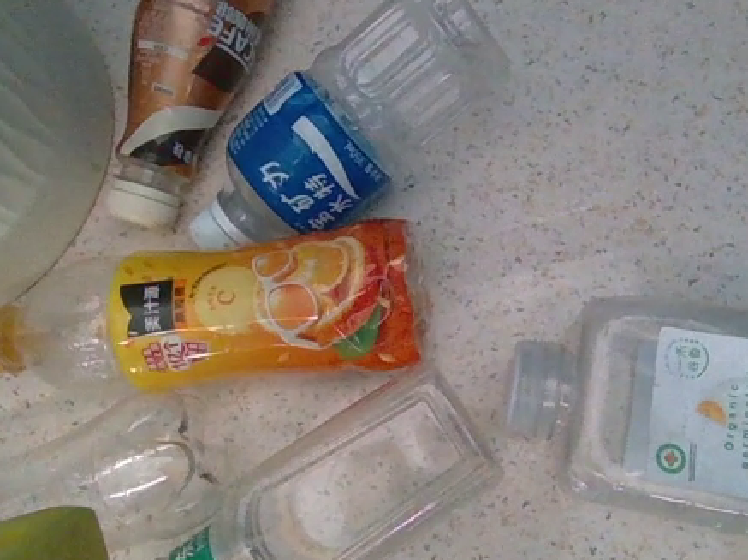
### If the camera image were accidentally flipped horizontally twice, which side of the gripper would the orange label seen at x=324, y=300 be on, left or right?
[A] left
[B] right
A

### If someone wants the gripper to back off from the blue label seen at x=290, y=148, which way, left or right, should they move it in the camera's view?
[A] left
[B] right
B

